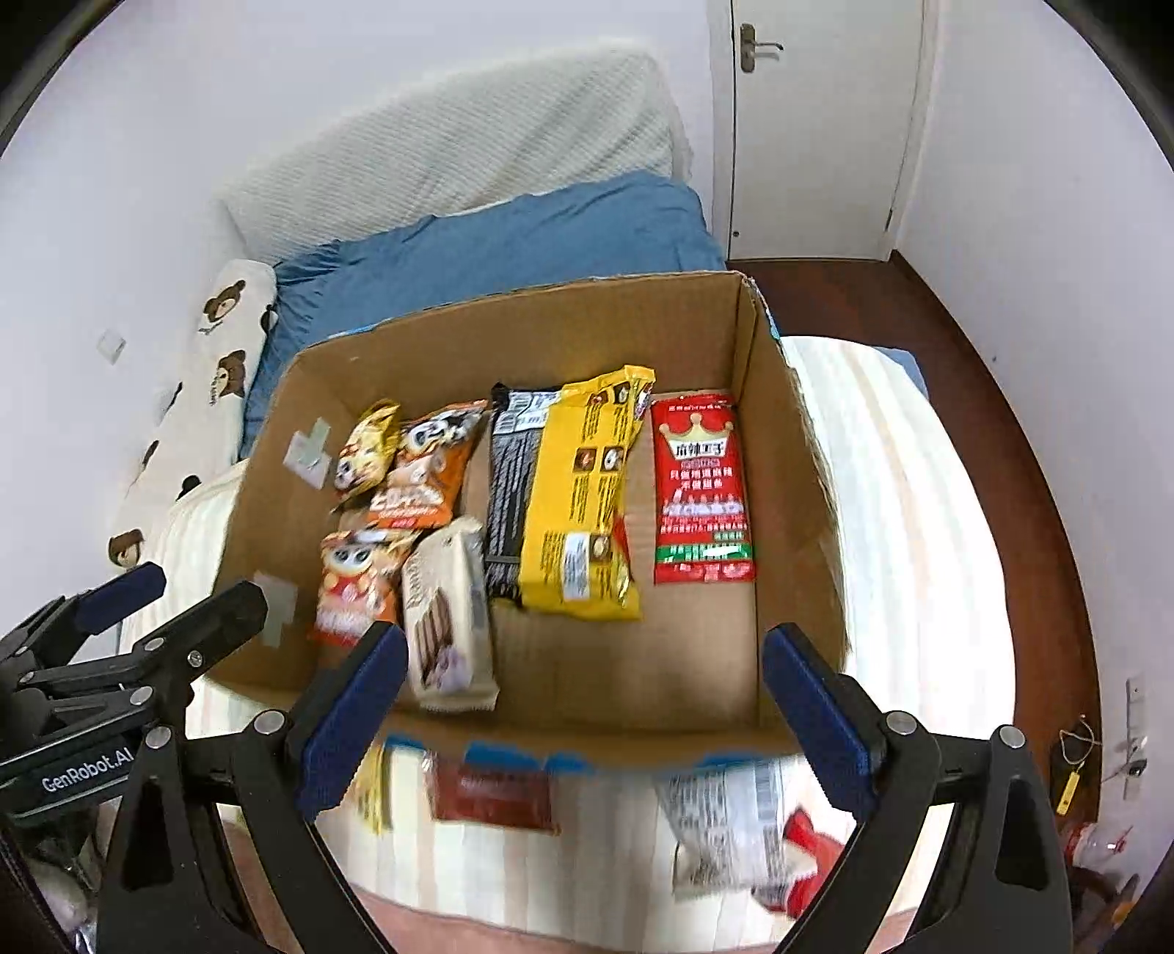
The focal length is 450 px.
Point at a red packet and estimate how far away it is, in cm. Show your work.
Pixel: (703, 531)
Opposite edges: (656, 489), (743, 486)
Size in the image = √((743 - 656)² + (489 - 486)²) = 87 px
Real size ≈ 6.1 cm
Distance = focal length · real size / size in the image = 450 · 6.1 / 87 = 31.6 cm
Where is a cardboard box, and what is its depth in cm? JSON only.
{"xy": [666, 690], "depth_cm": 26.4}
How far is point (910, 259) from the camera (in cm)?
144.1
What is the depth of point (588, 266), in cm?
110.7
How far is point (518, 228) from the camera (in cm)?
125.7
